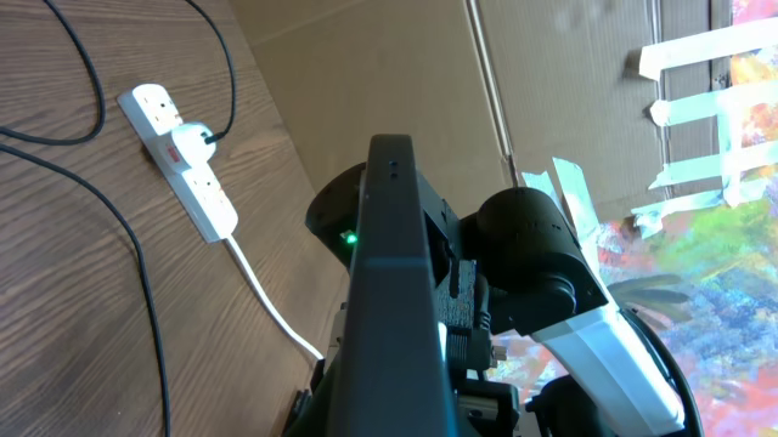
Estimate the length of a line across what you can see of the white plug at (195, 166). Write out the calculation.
Actual span: about 20.0 cm
Opposite edges: (144, 85), (234, 227)
Span in pixels = sqrt((234 - 144)^2 + (227 - 85)^2) = 168 px
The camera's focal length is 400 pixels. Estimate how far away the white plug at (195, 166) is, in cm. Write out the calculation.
Distance from the camera = focal length * actual span / span in pixels = 400 * 20.0 / 168 = 47.6 cm
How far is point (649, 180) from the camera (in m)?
0.843
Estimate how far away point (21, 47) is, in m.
0.356
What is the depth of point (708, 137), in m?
0.796
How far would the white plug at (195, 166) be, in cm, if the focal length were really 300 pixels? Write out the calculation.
Distance from the camera = focal length * actual span / span in pixels = 300 * 20.0 / 168 = 35.7 cm
